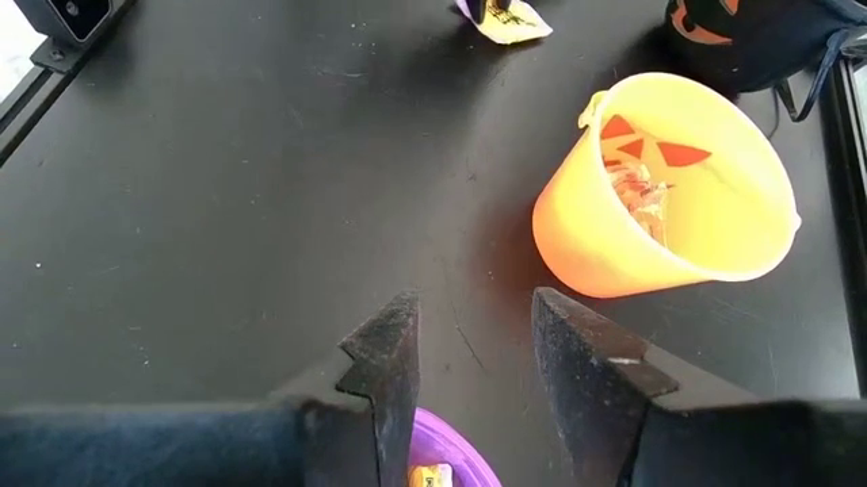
Exercise: find the lateral displacement from the fingertips to the yellow candy wrapper at 512,26. Give it in mm. Roughly is fine.
right 68
What planar move lines the claw up with the orange pumpkin-faced cup at 660,122, no forward motion? Give it in mm. Roughly is fine.
right 157; up 24
Is the fingertip distance to the purple cup at 438,445 shorter than 200 millimeters? True or false?
true
Looking through the wrist camera, do I go up or down to face the yellow candy wrapper at 512,26 head-on?
up
